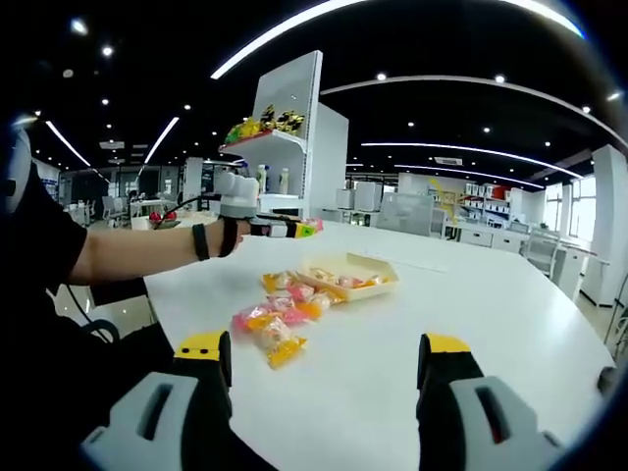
Operator: So how far away from us is the table near (471, 304) in this picture in feet?
Robot: 1.0 feet
Operator: How far is it from the table near (471, 304) over to the point at (172, 164) in feet?
Robot: 25.1 feet
Operator: Is it the point at (462, 157) or the point at (311, 342) that's farther from the camera?
Robot: The point at (462, 157)
